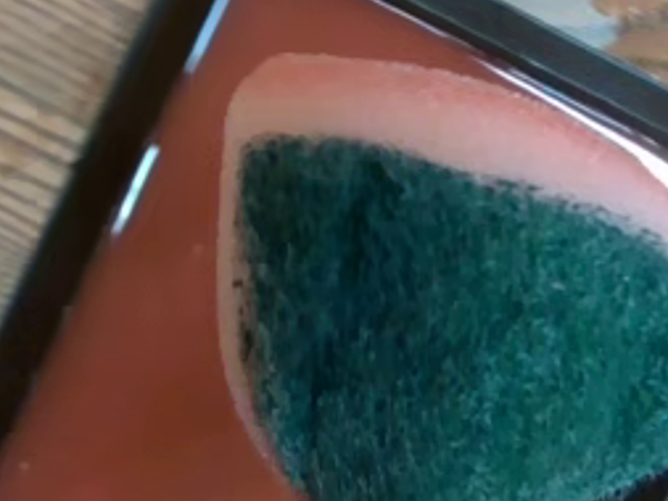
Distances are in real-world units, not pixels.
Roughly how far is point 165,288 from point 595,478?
0.208 meters

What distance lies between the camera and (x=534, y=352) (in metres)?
0.071

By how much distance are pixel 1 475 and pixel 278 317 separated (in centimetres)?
23.2

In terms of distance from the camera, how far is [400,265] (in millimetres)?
69

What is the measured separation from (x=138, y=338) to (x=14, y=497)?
6.3cm

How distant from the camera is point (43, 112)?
26.9 centimetres

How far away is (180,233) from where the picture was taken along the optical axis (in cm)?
26.7

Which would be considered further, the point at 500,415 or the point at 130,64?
the point at 130,64

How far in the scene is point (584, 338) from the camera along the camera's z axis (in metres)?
0.072

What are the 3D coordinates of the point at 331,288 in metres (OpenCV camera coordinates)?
(0.000, 0.003, 0.071)

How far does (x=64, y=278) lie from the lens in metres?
0.256

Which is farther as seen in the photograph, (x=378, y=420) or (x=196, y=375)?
(x=196, y=375)

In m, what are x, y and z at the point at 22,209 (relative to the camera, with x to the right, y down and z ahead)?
(-0.097, -0.013, 0.272)

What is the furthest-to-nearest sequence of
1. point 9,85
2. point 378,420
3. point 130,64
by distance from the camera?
point 9,85 → point 130,64 → point 378,420

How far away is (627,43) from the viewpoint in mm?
265

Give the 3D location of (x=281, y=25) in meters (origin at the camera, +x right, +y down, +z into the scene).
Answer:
(-0.016, -0.069, 0.261)

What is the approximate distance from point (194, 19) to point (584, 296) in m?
0.208

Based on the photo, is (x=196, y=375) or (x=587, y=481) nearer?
(x=587, y=481)

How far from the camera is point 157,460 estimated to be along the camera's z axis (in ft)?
0.898

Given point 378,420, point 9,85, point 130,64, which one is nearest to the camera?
point 378,420

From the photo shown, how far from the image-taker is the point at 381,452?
7.0cm

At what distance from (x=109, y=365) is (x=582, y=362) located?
220 millimetres

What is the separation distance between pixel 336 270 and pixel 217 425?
8.34 inches
